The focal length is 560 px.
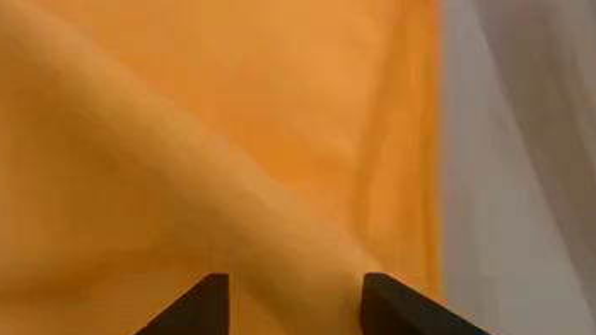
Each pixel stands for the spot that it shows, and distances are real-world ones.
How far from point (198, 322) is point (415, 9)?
5.22 inches

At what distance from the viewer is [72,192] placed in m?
0.128

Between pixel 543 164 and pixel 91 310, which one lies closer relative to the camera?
pixel 91 310

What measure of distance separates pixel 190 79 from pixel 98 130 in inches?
1.22

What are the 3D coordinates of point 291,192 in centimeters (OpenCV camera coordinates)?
(-0.2, 0.7, 14.4)

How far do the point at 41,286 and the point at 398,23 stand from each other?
0.126m

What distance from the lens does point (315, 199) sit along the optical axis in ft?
0.484

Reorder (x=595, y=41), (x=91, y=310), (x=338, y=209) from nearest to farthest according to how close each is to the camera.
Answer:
(x=91, y=310), (x=338, y=209), (x=595, y=41)

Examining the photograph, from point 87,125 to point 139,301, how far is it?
4.3 centimetres

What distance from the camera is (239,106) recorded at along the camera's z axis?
0.150m

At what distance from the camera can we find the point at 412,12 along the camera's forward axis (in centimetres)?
17.8

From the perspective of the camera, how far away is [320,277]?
12.5 cm

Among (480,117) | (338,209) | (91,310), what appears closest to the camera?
(91,310)

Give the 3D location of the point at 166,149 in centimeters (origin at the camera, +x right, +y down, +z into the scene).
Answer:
(-3.1, -0.4, 12.9)

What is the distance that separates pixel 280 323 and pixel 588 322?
9.6 cm

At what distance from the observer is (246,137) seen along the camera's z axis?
0.484 ft

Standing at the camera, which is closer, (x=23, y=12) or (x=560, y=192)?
(x=23, y=12)

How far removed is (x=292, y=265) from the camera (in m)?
0.126

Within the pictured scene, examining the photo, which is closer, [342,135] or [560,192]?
[342,135]

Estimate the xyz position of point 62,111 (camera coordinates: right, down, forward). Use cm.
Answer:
(-5.6, -1.3, 12.9)

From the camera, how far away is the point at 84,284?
12.4 cm

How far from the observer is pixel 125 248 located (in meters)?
0.128
